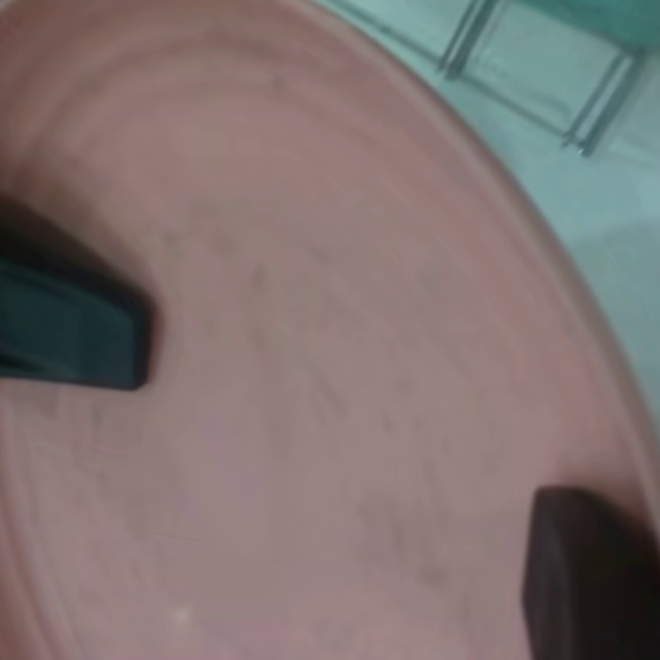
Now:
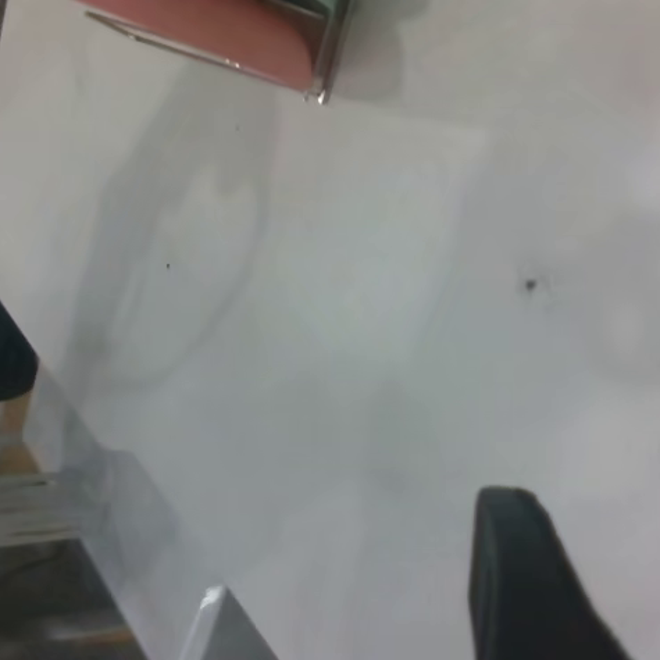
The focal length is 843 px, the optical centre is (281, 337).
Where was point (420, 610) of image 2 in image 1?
out of view
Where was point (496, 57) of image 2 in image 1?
out of view
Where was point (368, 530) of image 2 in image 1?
out of view
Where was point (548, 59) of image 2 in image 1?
out of view
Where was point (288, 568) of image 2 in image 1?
out of view
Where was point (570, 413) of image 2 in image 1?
out of view
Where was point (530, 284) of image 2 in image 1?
out of view
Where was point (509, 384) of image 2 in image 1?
out of view
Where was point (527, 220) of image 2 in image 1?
out of view
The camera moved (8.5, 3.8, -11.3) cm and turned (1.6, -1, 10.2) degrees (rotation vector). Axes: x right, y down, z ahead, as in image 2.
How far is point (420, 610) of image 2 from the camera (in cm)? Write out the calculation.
Same point in image 1: out of view, so can't triangulate
Estimated depth ~ 36.8 cm
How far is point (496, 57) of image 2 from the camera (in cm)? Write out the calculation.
Same point in image 1: out of view, so can't triangulate
Estimated depth ~ 34.5 cm
